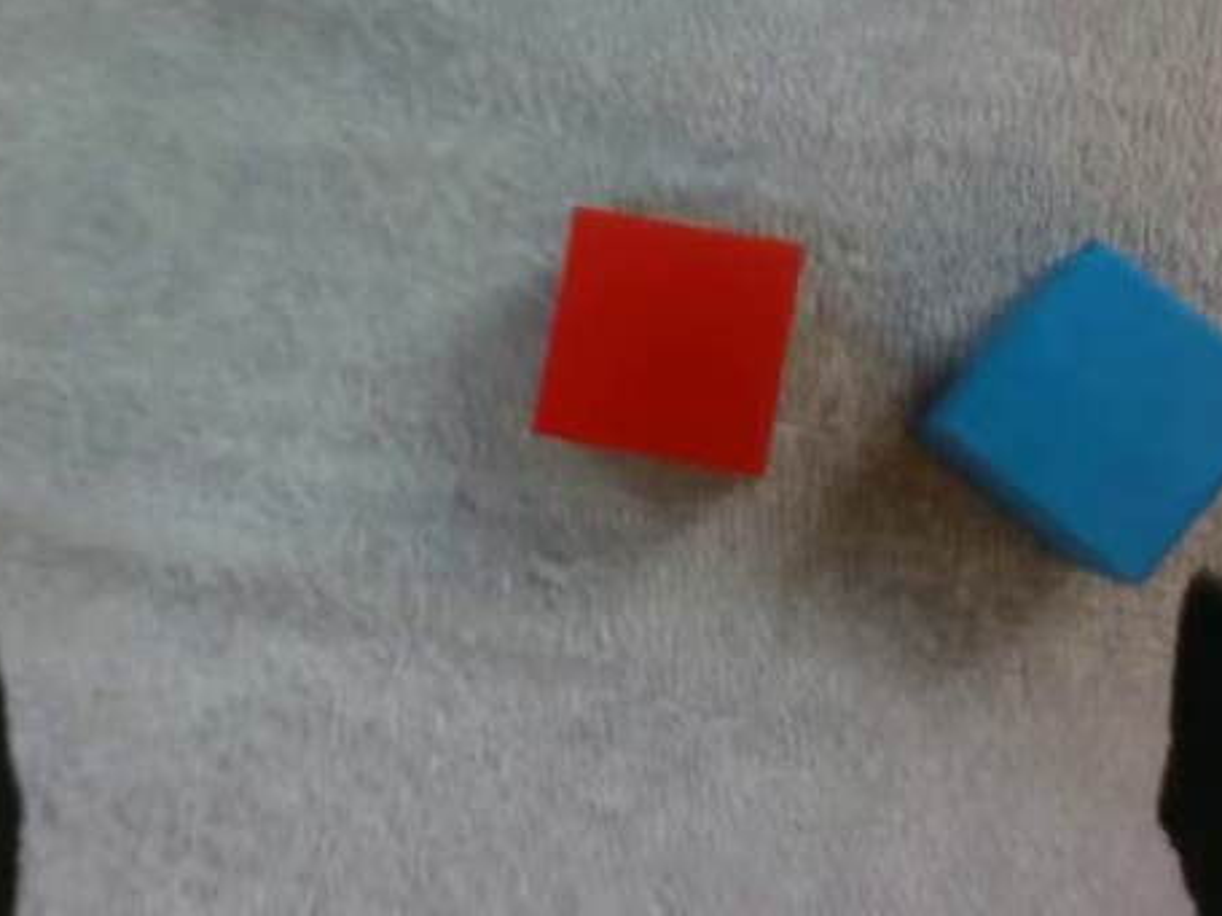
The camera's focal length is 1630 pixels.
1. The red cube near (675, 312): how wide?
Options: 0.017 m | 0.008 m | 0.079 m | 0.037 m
0.037 m
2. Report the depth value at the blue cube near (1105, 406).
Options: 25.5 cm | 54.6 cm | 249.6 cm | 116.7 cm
25.5 cm
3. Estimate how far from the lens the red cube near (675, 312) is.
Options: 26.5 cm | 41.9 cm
26.5 cm
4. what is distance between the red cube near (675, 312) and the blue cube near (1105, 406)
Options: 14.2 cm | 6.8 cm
6.8 cm
